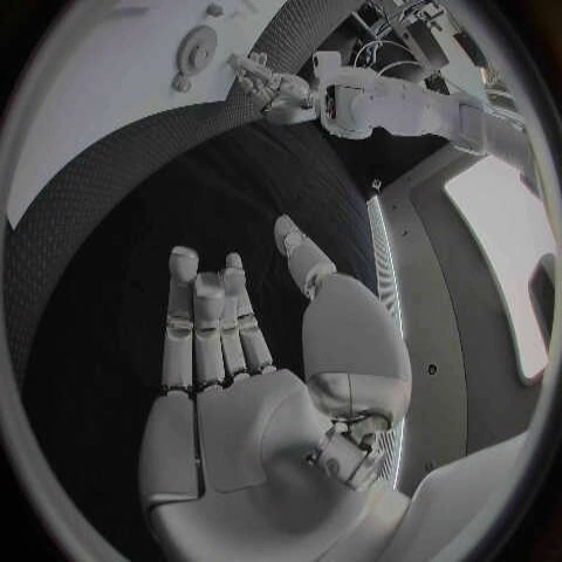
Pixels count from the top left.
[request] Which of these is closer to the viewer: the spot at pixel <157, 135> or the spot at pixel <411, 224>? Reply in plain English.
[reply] In the comparison between the spot at pixel <157, 135> and the spot at pixel <411, 224>, the closer to the camera is the spot at pixel <157, 135>.
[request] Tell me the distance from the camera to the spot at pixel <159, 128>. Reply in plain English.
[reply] The spot at pixel <159, 128> lies at roughly 0.157 m from the camera.
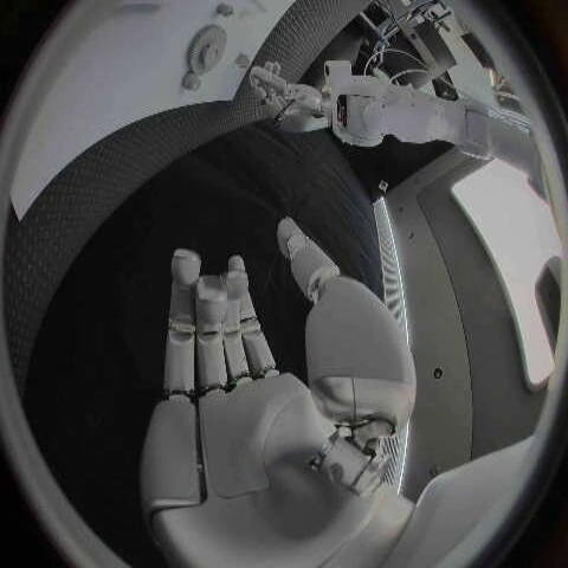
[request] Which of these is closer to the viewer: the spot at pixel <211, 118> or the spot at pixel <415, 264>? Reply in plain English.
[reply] In the comparison between the spot at pixel <211, 118> and the spot at pixel <415, 264>, the closer to the camera is the spot at pixel <211, 118>.
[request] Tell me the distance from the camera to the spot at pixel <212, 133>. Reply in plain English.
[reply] The spot at pixel <212, 133> lies at roughly 0.294 m from the camera.
